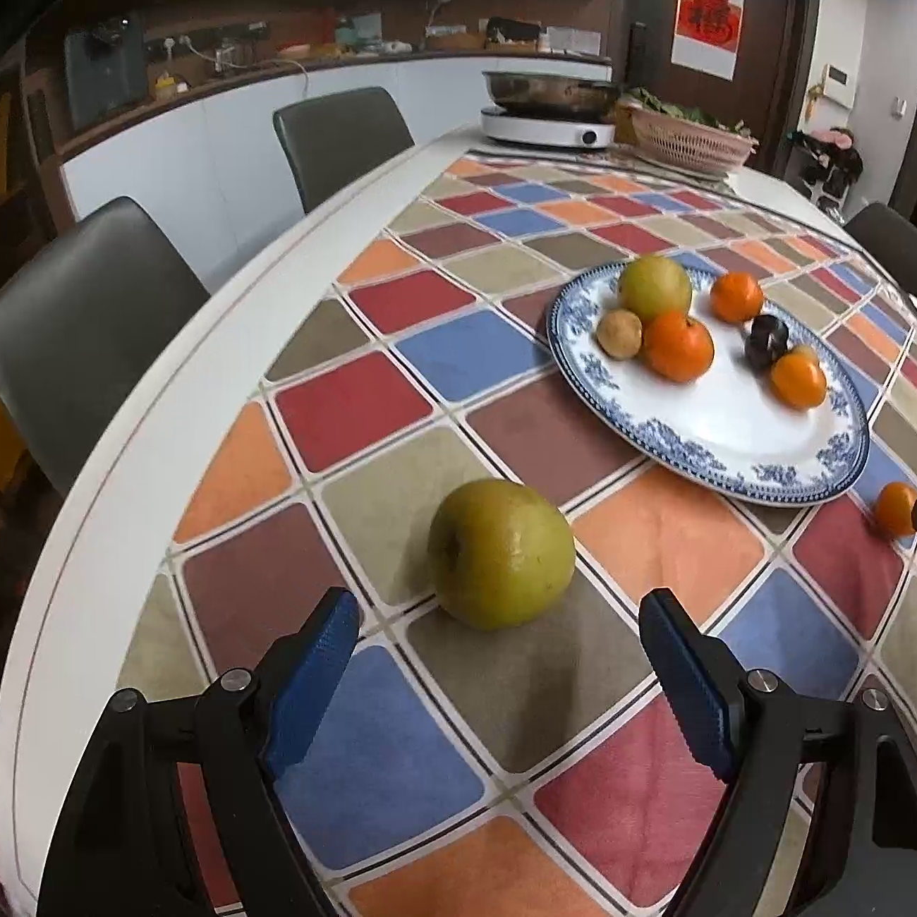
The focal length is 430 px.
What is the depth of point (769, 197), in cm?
58.1
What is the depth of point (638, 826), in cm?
10.5
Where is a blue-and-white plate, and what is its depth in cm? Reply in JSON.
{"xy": [721, 431], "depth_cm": 20.0}
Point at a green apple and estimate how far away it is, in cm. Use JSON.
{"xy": [501, 549], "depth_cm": 11.9}
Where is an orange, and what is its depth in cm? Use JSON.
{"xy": [678, 348], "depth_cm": 20.2}
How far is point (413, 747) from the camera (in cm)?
12.2
